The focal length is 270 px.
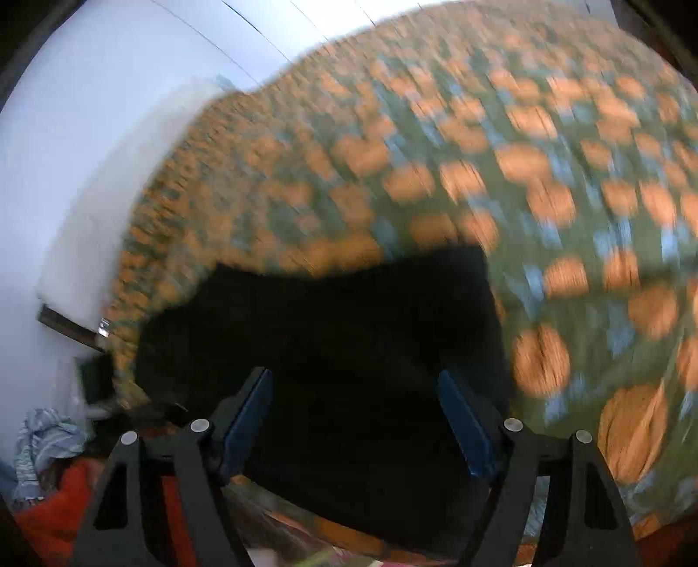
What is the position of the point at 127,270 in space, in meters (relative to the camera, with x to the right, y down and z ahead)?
(-0.741, -0.098, 0.643)

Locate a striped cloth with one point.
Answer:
(44, 441)

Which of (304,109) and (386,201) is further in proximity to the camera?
(304,109)

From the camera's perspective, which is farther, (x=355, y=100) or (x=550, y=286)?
(x=355, y=100)

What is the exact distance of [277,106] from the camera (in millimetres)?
742

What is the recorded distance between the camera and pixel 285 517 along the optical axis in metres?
0.15

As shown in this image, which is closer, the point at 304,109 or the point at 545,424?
the point at 545,424

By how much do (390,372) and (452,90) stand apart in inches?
14.12

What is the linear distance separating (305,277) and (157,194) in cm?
100.4

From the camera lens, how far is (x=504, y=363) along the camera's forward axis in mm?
125

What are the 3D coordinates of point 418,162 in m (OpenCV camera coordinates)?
(0.066, -0.138, 0.241)

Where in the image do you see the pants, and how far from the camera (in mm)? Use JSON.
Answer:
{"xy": [349, 332], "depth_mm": 195}

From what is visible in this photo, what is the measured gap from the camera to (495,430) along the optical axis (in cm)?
6.8

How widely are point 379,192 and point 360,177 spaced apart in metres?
0.06

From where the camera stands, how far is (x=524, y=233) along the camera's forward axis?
0.15 m

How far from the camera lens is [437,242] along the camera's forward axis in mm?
191

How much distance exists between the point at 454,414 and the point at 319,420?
11.1cm

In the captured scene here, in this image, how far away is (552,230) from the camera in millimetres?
140

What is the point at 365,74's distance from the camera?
451 millimetres
